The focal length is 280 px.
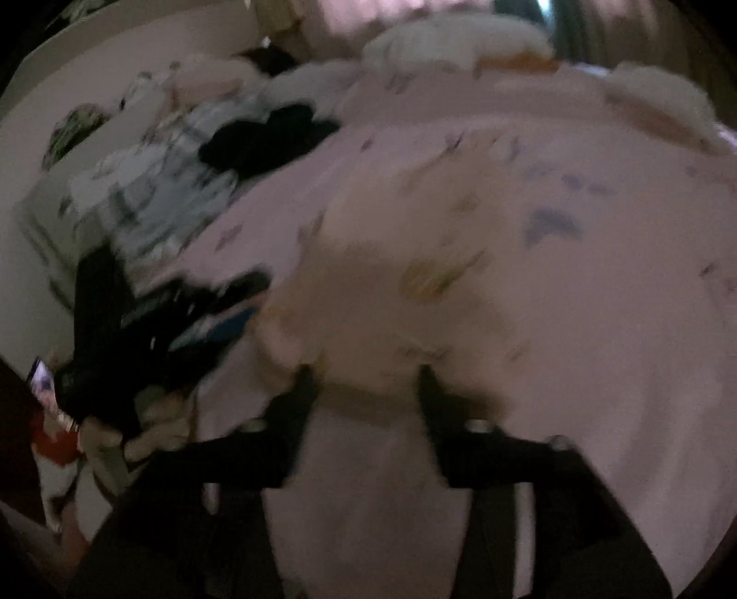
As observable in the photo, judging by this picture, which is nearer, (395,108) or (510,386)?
(510,386)

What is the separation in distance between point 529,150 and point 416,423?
36.3cm

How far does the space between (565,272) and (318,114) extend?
777 millimetres

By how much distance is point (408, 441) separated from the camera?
13.5cm

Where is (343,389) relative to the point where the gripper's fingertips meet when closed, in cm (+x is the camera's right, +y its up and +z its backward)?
(-1.6, -1.2, -3.7)

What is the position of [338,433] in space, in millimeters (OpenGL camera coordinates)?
(-17, -71, -150)

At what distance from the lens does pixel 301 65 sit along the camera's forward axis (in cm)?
95.2

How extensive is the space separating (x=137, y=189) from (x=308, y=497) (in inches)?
29.77

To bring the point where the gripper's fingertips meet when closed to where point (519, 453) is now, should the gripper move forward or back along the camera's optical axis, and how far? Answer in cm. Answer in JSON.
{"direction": "back", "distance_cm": 6.4}

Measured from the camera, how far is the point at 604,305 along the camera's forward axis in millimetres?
143

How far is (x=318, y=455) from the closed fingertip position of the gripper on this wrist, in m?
0.057

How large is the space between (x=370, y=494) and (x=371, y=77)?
83.4 cm

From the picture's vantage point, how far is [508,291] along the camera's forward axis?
176mm

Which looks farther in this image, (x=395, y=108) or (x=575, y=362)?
(x=395, y=108)

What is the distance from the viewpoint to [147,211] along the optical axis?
1.589ft

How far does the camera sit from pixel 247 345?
0.215 meters

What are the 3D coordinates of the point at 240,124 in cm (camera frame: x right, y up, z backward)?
(-31.6, 45.5, -55.4)

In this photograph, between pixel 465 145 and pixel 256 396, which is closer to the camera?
pixel 256 396

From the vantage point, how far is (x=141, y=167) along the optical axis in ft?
1.661

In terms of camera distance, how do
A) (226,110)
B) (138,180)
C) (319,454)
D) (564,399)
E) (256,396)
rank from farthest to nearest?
(226,110)
(138,180)
(256,396)
(319,454)
(564,399)

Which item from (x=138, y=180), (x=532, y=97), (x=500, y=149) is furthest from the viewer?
(x=138, y=180)

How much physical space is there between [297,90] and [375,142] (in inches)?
19.59

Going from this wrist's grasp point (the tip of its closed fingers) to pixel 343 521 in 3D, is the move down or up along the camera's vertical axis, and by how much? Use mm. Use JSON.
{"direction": "down", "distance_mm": 73}

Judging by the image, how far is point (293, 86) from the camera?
68.4cm

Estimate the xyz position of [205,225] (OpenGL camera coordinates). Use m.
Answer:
(-0.288, 0.147, -0.437)

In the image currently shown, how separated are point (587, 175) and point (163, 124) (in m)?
1.057

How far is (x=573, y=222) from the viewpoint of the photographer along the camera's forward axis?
0.647ft
